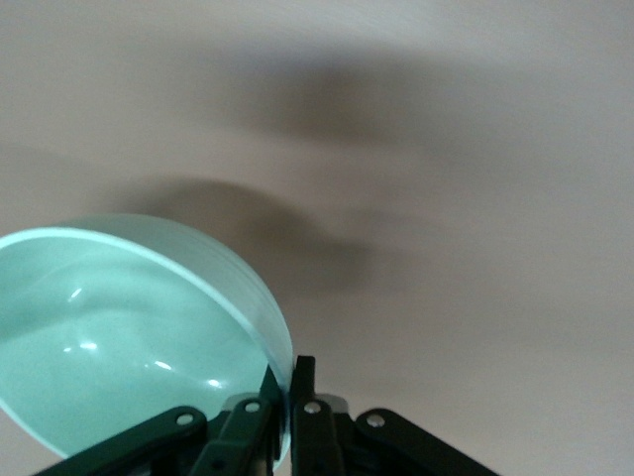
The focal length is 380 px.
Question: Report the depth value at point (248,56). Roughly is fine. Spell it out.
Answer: seventeen centimetres

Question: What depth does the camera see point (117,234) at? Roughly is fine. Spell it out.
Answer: twelve centimetres

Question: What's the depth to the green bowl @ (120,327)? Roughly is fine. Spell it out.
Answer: eighteen centimetres

